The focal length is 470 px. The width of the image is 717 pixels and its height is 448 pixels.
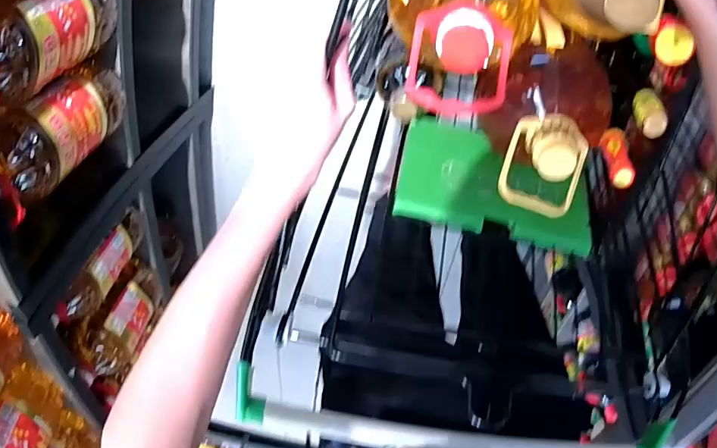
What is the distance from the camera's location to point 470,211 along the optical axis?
0.55 m

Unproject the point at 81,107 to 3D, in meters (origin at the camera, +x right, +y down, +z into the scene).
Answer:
(-0.468, -0.193, 0.662)

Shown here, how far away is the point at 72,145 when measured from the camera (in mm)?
662

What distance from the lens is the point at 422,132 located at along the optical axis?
60.1cm

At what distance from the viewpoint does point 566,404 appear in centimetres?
62.8

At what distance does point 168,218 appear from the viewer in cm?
131.0

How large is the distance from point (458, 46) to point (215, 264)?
250 millimetres

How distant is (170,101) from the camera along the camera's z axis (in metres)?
1.07

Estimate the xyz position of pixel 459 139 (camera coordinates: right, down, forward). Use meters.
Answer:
(0.130, -0.111, 0.592)

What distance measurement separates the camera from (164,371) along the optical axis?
26.8 cm

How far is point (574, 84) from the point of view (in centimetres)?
46.3

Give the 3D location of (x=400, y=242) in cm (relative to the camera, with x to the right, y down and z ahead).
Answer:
(6.6, 2.9, 74.0)

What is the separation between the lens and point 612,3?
30.5 centimetres
